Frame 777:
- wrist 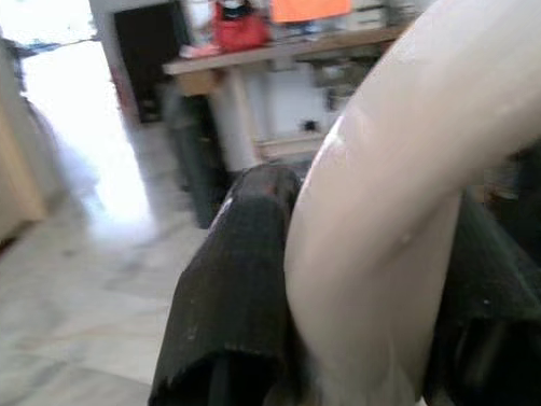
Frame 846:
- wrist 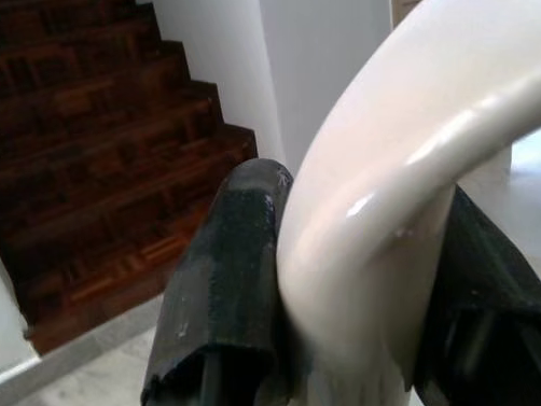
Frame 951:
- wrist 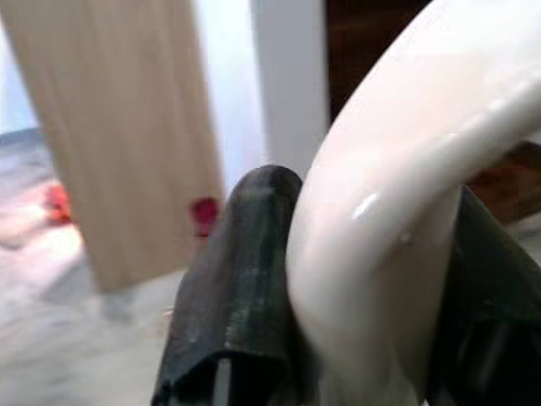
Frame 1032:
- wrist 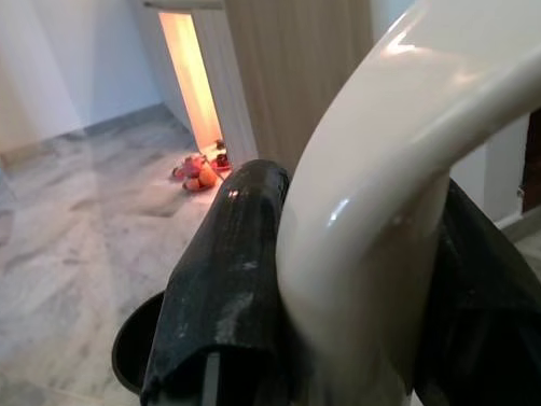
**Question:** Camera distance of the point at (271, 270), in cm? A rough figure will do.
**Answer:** ~6 cm

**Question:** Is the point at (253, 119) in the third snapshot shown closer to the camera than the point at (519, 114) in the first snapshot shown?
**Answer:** no

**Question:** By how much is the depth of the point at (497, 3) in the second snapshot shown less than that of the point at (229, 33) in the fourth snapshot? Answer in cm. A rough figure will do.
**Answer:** 105 cm

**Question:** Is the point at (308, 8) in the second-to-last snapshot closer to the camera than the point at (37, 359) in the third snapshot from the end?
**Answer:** yes

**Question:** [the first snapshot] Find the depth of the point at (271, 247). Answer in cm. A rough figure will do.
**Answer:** ~6 cm

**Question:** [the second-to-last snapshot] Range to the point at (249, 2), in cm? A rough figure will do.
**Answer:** ~79 cm

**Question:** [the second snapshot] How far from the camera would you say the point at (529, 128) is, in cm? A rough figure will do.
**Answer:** ~6 cm

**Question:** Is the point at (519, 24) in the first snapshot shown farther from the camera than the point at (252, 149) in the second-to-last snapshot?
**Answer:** no

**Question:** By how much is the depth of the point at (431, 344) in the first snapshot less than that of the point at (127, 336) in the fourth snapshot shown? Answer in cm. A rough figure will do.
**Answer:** 85 cm

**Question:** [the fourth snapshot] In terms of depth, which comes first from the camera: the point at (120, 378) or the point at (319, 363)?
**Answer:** the point at (319, 363)

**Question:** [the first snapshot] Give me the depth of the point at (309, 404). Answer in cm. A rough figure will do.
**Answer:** ~6 cm

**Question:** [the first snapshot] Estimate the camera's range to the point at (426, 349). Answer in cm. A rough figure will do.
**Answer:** ~6 cm

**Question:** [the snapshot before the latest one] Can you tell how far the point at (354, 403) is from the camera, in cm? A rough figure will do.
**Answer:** ~6 cm

